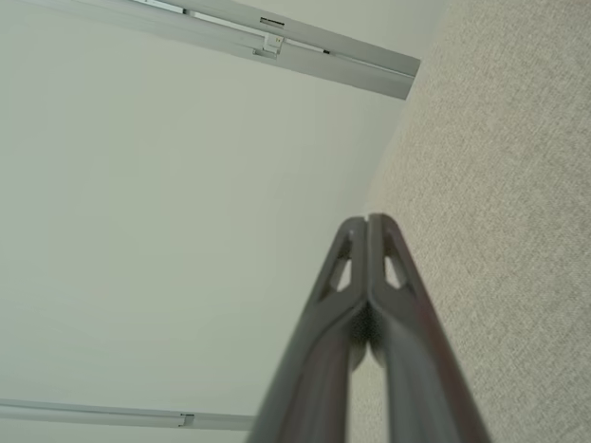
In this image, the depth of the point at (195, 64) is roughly 73.5 cm.
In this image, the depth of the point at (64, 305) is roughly 104.6 cm.
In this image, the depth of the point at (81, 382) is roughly 120.1 cm.
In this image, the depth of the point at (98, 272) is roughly 99.5 cm.
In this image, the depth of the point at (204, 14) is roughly 69.2 cm.
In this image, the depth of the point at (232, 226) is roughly 93.3 cm.
